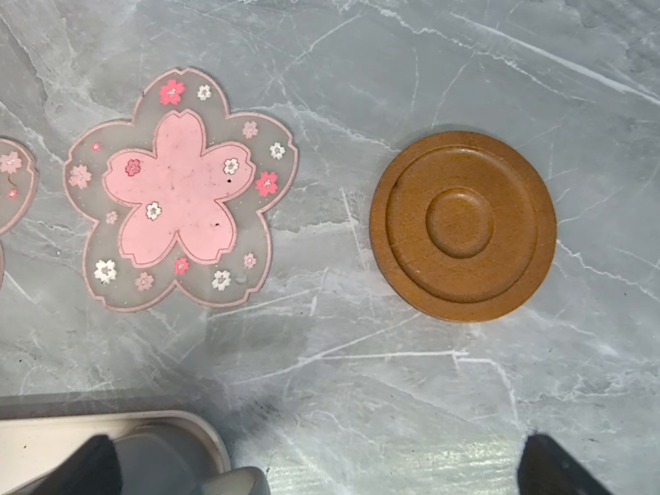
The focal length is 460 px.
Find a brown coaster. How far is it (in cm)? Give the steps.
Location: (462, 217)
Edges: (463, 132), (463, 321)
Size in the image = 321 - 132 = 189 px
Real size ≈ 10.7 cm
Distance from the camera = focal length * real size / size in the image = 460 * 10.7 / 189 = 26.0 cm
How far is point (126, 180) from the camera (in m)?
0.30
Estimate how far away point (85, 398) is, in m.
0.28
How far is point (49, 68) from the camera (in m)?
0.33
